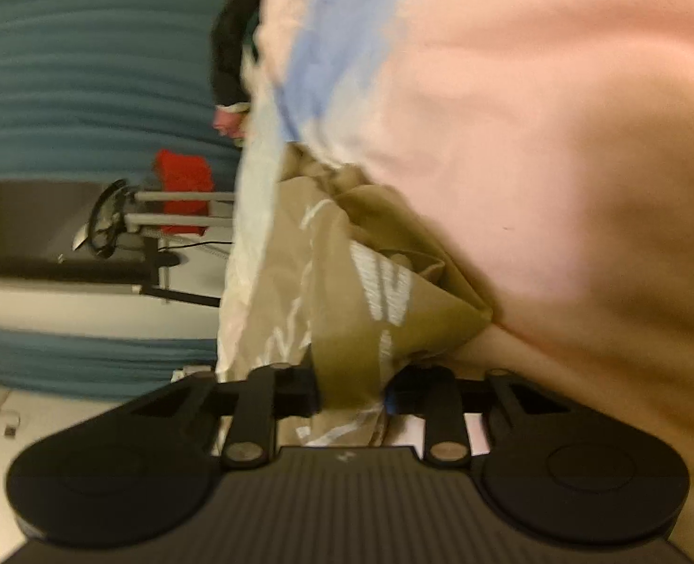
Pixel (482, 189) lies at roughly 0.114 metres from the camera.
Pixel (495, 216) appears at a camera distance of 0.109 metres.
Measured from the camera, pixel (334, 55) is 0.220 metres away.
Depth-wise, pixel (79, 310) exceeds pixel (141, 26) by 0.559 metres.
